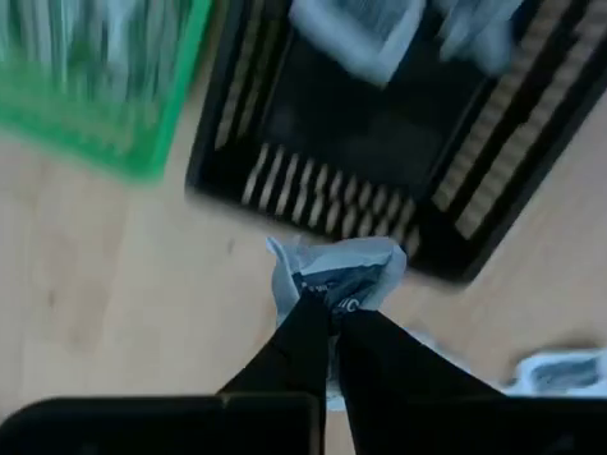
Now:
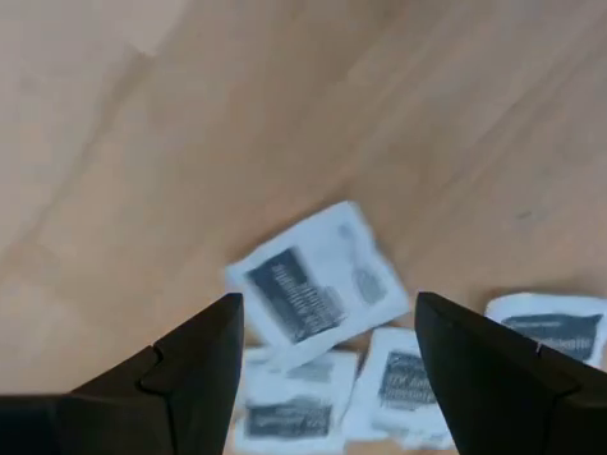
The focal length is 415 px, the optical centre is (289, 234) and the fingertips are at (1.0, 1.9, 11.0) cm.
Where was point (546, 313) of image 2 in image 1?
[556, 364]
